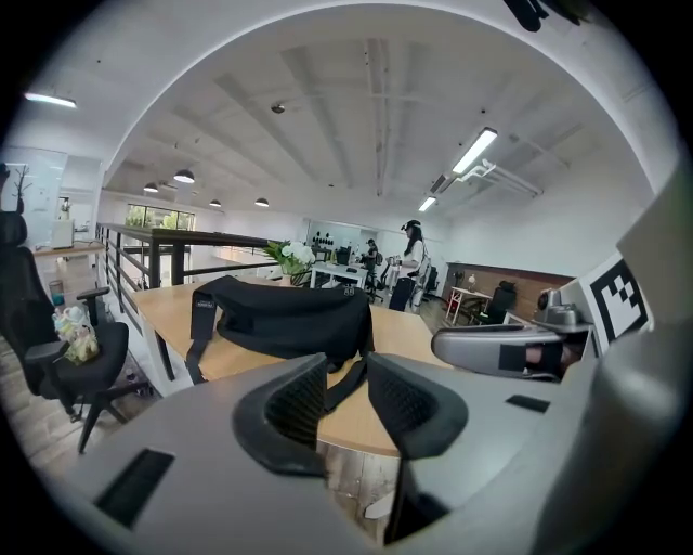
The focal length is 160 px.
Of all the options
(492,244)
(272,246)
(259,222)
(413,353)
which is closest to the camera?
(413,353)

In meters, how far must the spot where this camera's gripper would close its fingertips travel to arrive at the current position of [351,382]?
0.27

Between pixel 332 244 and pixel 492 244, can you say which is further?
pixel 332 244

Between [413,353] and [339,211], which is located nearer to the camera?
[413,353]

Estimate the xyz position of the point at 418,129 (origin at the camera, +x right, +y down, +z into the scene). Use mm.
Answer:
(1246, -2544, 2150)

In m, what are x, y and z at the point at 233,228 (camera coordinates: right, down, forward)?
(-4.276, -1.766, 5.299)

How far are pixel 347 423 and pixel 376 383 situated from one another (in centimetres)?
23.1

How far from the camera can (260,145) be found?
3.31 meters

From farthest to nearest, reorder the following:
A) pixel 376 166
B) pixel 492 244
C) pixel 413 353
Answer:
pixel 376 166 → pixel 492 244 → pixel 413 353

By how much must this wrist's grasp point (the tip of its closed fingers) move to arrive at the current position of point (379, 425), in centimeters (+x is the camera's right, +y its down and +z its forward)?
(4.8, 20.9, 11.2)

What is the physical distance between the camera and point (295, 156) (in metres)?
3.82

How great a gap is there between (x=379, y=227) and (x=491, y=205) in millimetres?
3526

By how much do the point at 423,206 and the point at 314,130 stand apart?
3538mm

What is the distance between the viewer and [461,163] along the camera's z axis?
6.574 feet

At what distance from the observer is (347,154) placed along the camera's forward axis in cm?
356.9

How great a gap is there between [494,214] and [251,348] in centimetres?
475.8

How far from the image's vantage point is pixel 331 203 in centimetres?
571.9

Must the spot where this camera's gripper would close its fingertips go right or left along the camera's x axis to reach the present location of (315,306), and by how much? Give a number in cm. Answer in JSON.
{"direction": "left", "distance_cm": 8.6}

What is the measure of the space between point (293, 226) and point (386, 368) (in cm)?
623.4

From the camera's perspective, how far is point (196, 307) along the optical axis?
0.33m

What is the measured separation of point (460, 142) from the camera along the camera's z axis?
2.06 m

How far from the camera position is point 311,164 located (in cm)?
428.2

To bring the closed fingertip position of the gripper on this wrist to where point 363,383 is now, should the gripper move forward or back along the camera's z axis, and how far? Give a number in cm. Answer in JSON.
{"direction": "forward", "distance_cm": 21.9}

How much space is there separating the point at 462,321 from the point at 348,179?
525.5 centimetres

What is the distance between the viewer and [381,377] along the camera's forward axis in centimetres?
8.1

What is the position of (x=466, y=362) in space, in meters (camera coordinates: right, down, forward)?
(0.097, 0.072, 0.107)
